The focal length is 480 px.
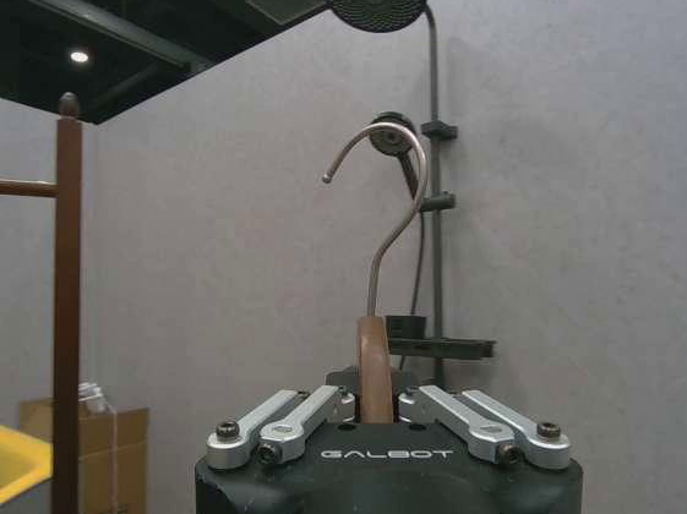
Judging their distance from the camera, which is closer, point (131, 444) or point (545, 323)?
point (545, 323)

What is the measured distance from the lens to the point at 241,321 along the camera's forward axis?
1370 mm

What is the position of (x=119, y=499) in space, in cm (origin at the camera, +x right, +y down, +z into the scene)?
(-71.7, 77.8, 150.5)

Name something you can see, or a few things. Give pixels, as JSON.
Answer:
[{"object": "wooden hanger", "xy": [375, 356]}, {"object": "metal hook", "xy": [424, 170]}]

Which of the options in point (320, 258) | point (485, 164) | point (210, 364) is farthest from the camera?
point (210, 364)

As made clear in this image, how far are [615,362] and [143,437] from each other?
146.2 cm

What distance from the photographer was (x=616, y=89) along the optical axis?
80.6cm

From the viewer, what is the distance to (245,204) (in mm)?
1392

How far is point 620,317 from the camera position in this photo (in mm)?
779

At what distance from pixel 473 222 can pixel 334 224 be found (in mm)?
356

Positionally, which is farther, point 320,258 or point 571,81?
point 320,258

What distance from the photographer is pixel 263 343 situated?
1.31 meters

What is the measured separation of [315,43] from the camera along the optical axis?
1.25 meters

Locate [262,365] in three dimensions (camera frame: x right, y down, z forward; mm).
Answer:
(-220, 295, 1298)

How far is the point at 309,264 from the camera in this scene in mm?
1225

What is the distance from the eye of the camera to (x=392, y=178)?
107.9 centimetres

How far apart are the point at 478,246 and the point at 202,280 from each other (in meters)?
0.90

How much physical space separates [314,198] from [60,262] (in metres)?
0.62
